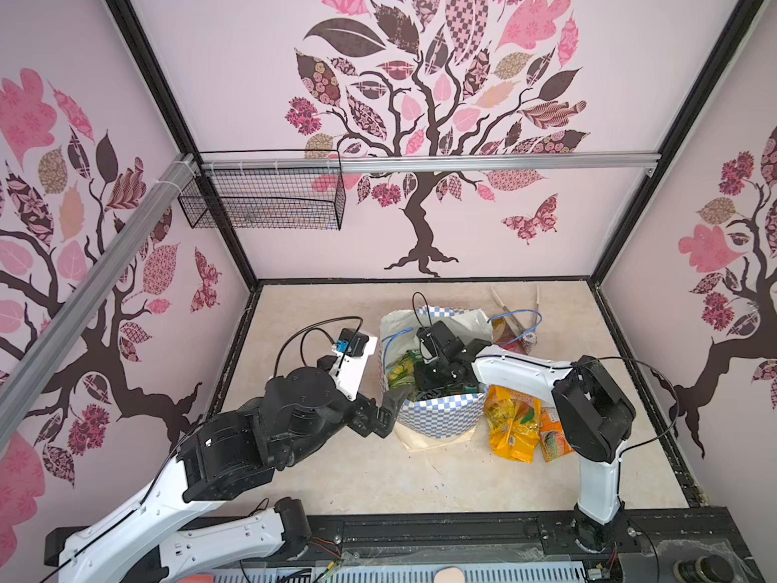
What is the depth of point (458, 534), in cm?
77.4
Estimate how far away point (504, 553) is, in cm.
74.4
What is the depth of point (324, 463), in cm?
86.9
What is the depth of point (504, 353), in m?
0.647
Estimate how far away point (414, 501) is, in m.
0.810
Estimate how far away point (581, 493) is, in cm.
63.9
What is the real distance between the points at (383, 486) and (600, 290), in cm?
96.7
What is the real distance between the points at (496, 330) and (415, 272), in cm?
37.4
